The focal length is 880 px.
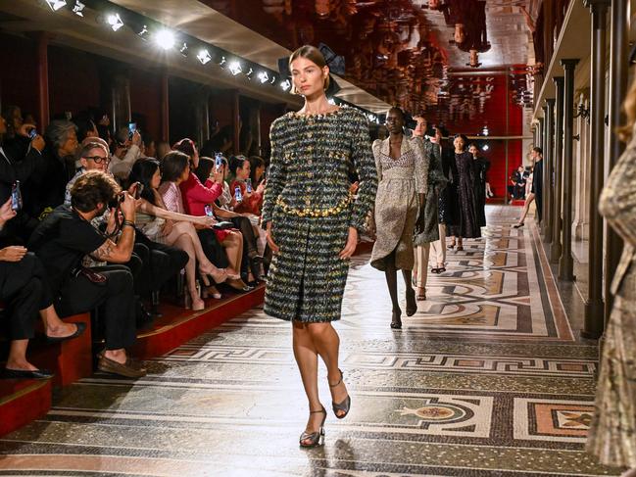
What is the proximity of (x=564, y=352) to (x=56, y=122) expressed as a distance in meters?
3.87

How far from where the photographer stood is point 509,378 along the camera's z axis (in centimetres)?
495

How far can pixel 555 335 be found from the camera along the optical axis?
6.21 metres

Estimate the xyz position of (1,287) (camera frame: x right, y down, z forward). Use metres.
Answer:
(-1.53, 0.24, 4.27)

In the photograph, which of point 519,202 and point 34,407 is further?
point 519,202

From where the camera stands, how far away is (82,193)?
4875mm

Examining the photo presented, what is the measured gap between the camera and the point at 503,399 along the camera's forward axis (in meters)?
4.51

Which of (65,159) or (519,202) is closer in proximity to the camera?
(65,159)

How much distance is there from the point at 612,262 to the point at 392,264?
1.66m

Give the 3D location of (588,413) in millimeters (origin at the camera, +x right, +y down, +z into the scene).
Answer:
(1290, 837, 4203)

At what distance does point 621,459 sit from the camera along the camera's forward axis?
6.84 ft

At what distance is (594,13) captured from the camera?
19.1ft

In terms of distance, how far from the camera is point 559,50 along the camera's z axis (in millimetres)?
8531

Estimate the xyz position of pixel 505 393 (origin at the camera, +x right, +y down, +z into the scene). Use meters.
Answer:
(0.98, 0.81, 4.62)

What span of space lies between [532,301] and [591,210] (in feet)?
6.97

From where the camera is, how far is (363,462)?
356 centimetres

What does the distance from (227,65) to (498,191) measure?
27656 mm

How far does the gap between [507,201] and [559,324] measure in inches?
1195

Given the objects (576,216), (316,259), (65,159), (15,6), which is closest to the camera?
(316,259)

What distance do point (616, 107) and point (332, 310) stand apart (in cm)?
239

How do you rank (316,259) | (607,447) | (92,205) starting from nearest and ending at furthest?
(607,447)
(316,259)
(92,205)

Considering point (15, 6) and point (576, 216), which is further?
point (576, 216)

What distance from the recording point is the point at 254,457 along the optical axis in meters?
3.64
